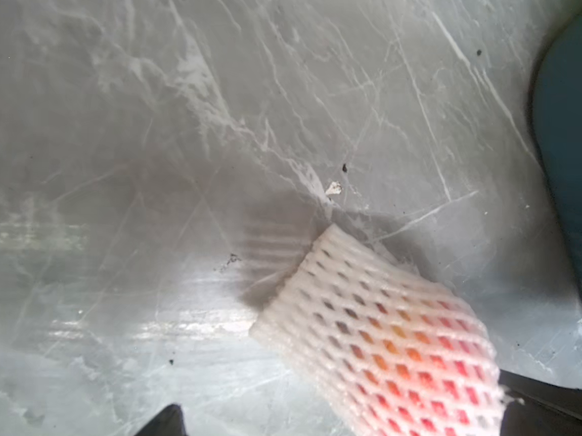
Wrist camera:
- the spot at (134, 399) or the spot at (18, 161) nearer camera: The spot at (18, 161)
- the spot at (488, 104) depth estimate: 17.1 centimetres
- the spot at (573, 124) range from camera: 15.1 centimetres
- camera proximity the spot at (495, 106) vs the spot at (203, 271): The spot at (203, 271)
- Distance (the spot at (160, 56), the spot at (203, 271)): 7.5 centimetres
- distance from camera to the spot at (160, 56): 12.9 centimetres
